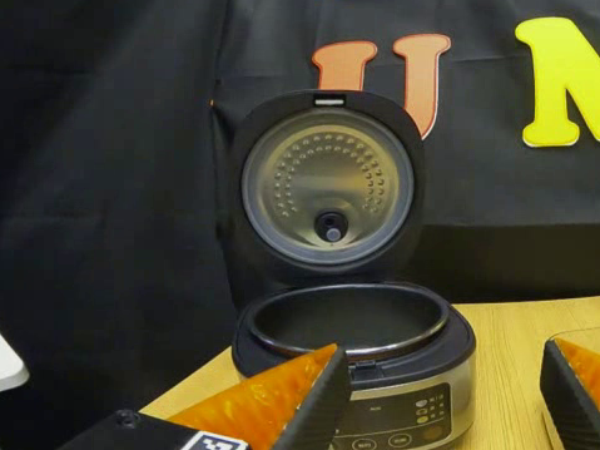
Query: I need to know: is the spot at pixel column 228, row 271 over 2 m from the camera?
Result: no
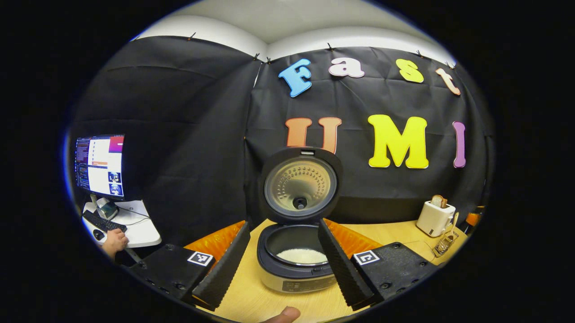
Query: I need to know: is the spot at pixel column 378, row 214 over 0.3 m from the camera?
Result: yes
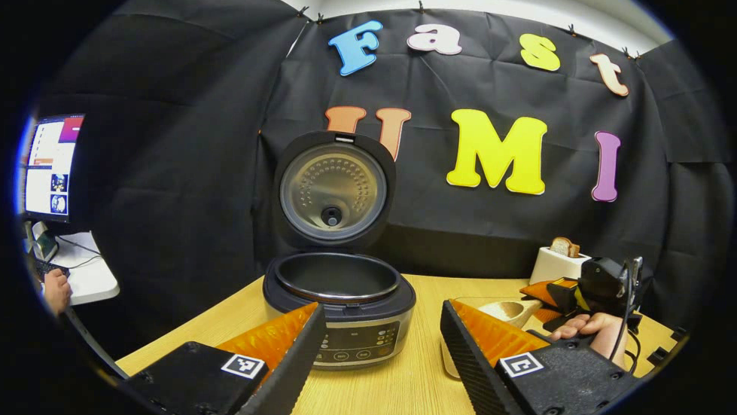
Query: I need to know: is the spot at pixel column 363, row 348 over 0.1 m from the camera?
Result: yes
